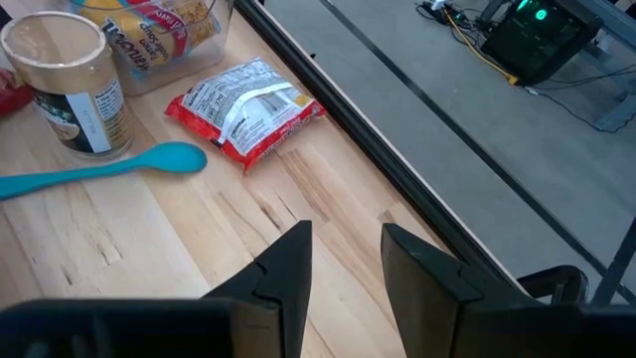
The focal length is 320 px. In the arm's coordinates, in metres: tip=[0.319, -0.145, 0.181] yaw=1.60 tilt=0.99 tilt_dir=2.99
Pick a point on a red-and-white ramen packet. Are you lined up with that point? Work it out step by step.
Red-and-white ramen packet: at (246, 104)
Where the gripper would land if lowered straight down: (266, 332)
Error right in the image ≈ -0.046 m
Error up in the image ≈ 0.198 m
Image right, in the arm's axes = (cos(yaw), sin(yaw)) = (cos(1.60), sin(1.60)) = (-0.029, 1.000)
Image up, in the arm's axes = (-sin(yaw), cos(yaw)) = (-1.000, -0.029)
Move = error right × image right + error up × image up = -0.046 × (-0.029, 1.000) + 0.198 × (-1.000, -0.029) = (-0.197, -0.052) m
Goal = tip + move = (0.319, -0.145) + (-0.197, -0.052) = (0.122, -0.197) m
Length of the move = √((-0.197)² + (-0.052)²) = 0.204 m
Lined up (within 0.02 m)? 0.204 ≥ 0.02, so no
